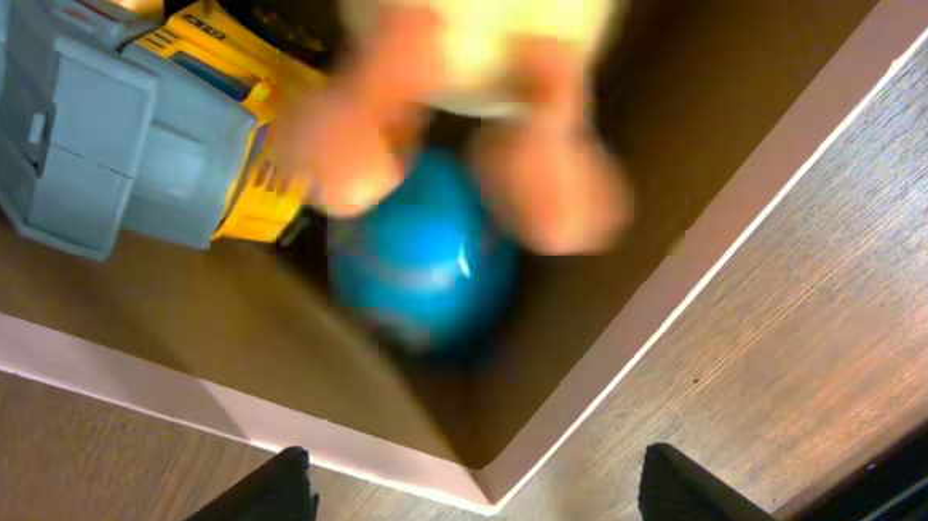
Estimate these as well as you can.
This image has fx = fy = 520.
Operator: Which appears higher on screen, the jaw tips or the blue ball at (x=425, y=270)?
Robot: The blue ball at (x=425, y=270)
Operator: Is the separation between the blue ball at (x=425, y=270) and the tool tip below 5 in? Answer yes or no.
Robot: Yes
